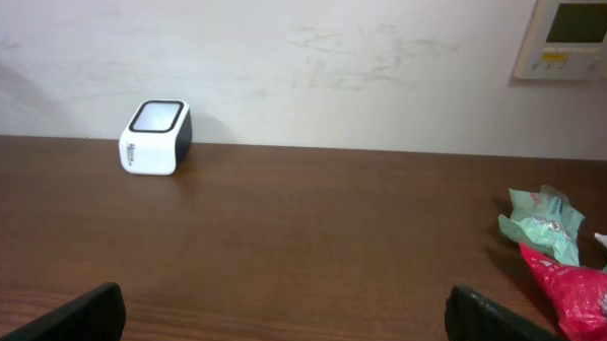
the red snack pouch observed depth (millimetres): 280
the pale green packet approach-axis distance ahead of gripper (millimetres): 231
the pale green packet left or right of hand: right
